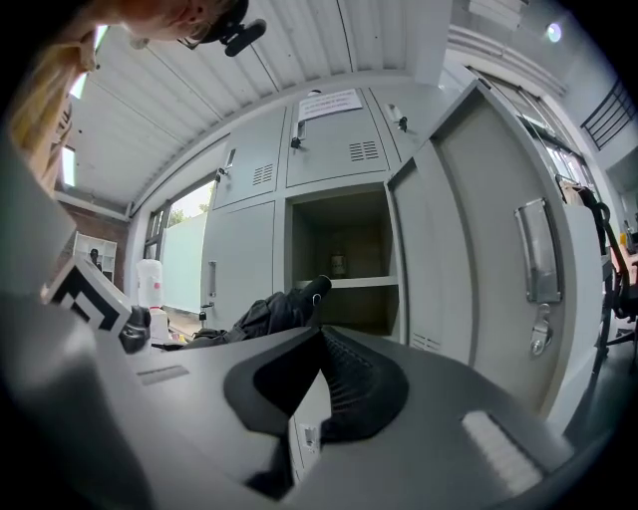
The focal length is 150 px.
**Check whether the distance from the camera to pixel x=275, y=276 is below 200 millimeters. Answer yes or no.**
no

**How far into the scene is pixel x=451, y=180, counting from the camera? Tell me briefly.**
146 millimeters or so.

**So how far away from us is pixel x=439, y=203 in this picture? Answer in a sentence.**
It's roughly 168 millimeters from the lens.

**Please tell me the depth of pixel x=394, y=144 as seen from the camera. Tell me briefly.**
Close to 300 millimeters.

**From the camera's point of view, how much farther is pixel x=366, y=126 than pixel x=452, y=198? Answer in a sentence.**
Pixel x=366, y=126 is 184 millimeters farther back.

**distance from camera to pixel x=194, y=152? Answer in a sentence.**
It's 1401 millimeters away.

**I'm wondering how far pixel x=194, y=152 is from pixel x=452, y=198. Tell me briefly.**
Around 2517 millimeters, point to point.

